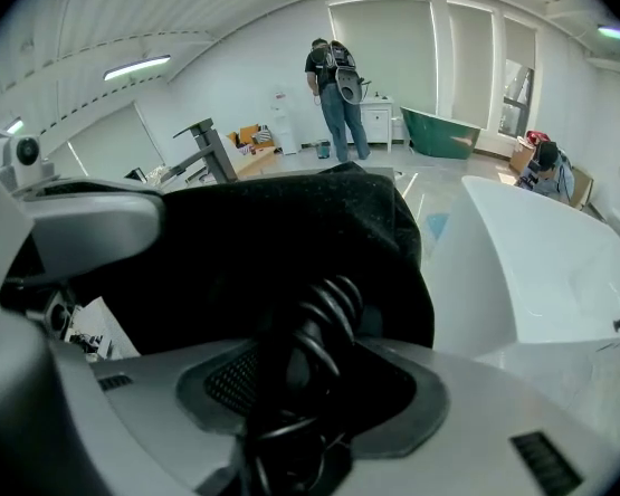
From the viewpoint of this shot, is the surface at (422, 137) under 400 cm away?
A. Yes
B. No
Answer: A
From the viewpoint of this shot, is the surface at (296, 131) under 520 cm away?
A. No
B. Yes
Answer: B
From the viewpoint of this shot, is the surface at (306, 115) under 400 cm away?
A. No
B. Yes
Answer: B
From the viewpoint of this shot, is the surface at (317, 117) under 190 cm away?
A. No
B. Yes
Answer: A
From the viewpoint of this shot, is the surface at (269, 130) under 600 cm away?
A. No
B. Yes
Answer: B
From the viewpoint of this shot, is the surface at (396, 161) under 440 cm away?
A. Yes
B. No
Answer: A
